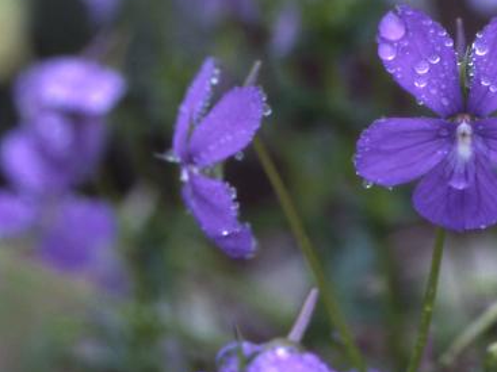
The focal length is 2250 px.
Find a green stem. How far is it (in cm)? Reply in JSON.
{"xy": [419, 344], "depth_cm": 28.8}
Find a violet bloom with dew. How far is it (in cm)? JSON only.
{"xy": [462, 119], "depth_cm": 28.3}
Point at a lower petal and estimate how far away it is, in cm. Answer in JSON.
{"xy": [465, 199], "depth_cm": 28.3}
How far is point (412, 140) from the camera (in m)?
0.28
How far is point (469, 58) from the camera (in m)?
0.28
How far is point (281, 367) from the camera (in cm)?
28.4
